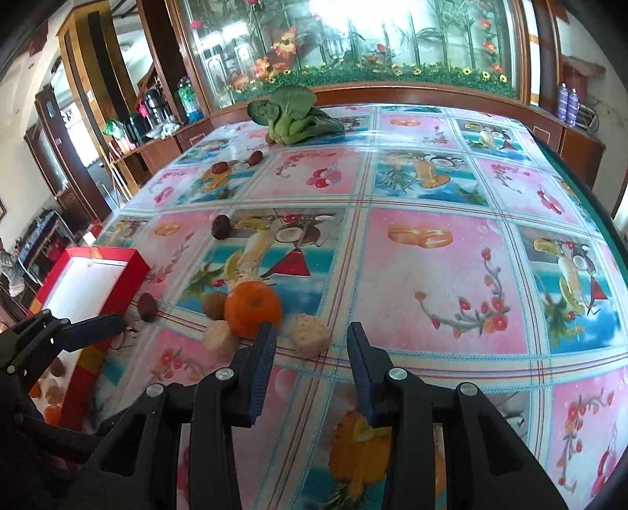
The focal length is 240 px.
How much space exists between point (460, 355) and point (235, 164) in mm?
388

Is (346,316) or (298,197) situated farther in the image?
(298,197)

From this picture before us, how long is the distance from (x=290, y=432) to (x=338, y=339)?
6.2 centimetres

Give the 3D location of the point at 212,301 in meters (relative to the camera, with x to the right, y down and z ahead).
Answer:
(-0.068, 0.025, 0.154)

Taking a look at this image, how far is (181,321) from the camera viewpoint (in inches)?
6.69

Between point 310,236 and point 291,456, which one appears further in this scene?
point 310,236

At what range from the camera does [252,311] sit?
0.437 ft

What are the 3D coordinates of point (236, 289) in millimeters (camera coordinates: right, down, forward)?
(-45, 15, 141)

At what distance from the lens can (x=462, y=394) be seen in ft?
0.199

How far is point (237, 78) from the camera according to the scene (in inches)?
39.86

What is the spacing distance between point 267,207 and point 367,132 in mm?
233

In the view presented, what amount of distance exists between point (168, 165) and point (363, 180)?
0.444 meters

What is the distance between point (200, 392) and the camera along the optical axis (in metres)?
0.064

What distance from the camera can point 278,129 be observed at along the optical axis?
341mm

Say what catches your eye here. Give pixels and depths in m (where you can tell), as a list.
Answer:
- orange (253,309): 0.133 m
- red box (94,278)

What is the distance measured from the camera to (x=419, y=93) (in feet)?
2.703

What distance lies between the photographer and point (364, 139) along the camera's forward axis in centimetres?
32.8

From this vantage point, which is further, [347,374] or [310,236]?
[310,236]
